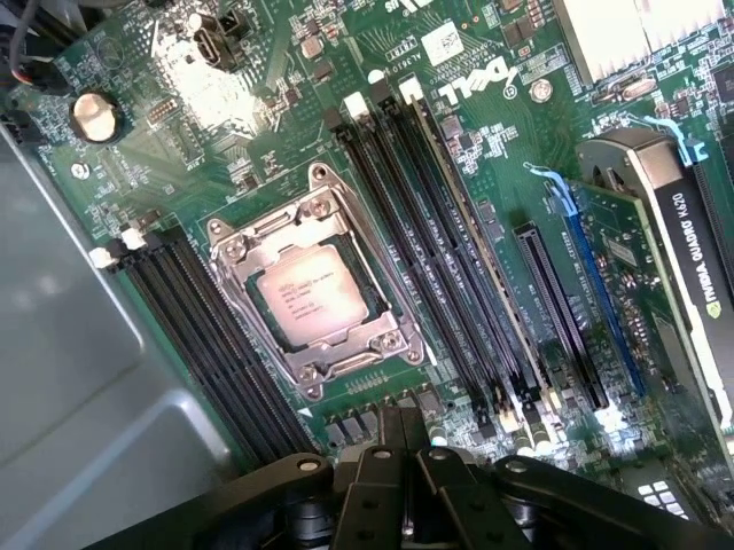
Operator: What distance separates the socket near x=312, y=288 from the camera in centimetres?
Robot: ~20.5cm
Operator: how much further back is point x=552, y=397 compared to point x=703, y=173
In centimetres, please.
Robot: ~2.8cm
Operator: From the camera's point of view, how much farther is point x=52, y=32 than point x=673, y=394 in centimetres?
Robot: ~4.5cm
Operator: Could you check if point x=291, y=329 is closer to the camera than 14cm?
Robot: no
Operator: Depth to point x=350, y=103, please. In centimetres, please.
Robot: ~16.7cm
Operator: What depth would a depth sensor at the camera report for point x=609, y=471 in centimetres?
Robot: ~22.1cm
